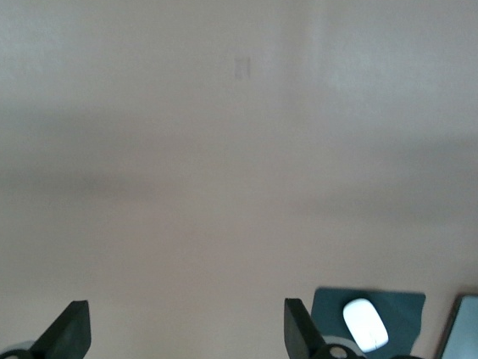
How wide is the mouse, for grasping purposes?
6.0 centimeters
